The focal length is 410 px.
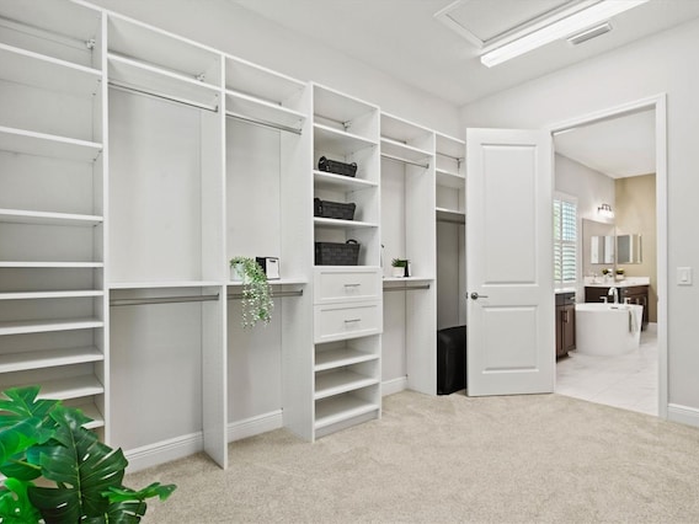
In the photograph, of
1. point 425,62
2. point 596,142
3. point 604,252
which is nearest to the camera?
point 425,62

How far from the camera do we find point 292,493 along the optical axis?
2.04 metres

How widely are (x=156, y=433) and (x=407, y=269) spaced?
216 cm

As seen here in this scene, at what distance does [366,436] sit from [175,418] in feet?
3.91

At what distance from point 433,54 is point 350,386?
268 cm

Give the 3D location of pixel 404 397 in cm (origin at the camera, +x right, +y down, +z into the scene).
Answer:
(47, 116, 353)

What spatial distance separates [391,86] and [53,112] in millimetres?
2614

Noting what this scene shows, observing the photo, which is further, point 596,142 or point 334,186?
point 596,142

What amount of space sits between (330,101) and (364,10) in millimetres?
631

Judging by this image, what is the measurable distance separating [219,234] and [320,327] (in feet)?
2.82

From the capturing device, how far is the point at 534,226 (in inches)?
142

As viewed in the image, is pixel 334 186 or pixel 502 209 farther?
pixel 502 209

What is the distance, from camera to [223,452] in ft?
7.47

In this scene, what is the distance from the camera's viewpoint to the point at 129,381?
2.29 metres

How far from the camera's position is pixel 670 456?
7.86ft

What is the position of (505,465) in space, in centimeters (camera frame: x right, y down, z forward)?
(87, 113, 230)

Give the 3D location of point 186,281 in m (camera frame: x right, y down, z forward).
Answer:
(-0.97, 0.11, 2.47)

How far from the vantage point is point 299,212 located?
2691 mm

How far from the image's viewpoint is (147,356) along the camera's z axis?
2355 millimetres

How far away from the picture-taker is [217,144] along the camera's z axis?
2.33m

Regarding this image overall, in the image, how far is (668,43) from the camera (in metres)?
3.00

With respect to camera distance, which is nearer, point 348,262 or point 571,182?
point 348,262

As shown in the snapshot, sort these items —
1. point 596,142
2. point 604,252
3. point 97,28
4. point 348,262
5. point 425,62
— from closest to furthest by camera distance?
point 97,28 < point 348,262 < point 425,62 < point 596,142 < point 604,252
